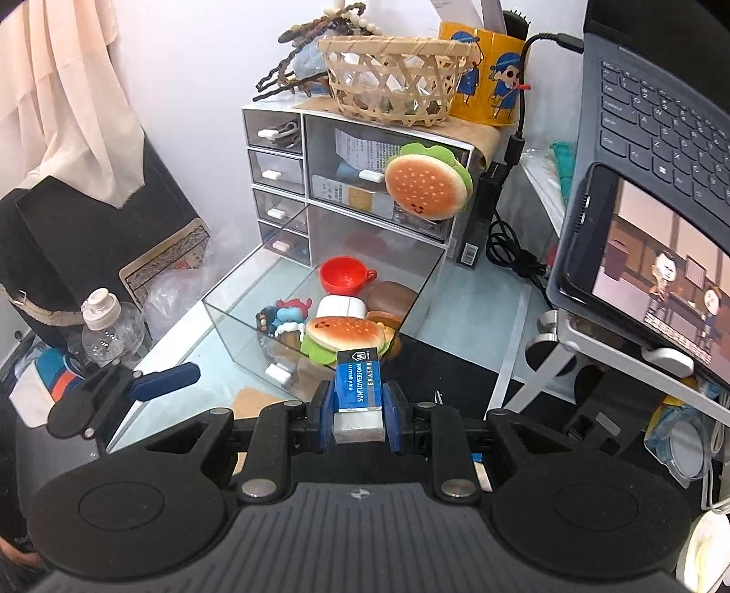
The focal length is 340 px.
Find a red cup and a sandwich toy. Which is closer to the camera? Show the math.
Red cup: pixel (343, 274), depth ≈ 34.3 cm
Sandwich toy: pixel (429, 184), depth ≈ 21.4 cm
Comparison: 21.4 < 34.3
Closer to the camera: sandwich toy
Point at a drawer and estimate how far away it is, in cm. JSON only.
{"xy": [279, 171], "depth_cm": 31.3}
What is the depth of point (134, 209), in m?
0.619
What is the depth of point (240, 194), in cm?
62.0
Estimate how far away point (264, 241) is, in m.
0.401
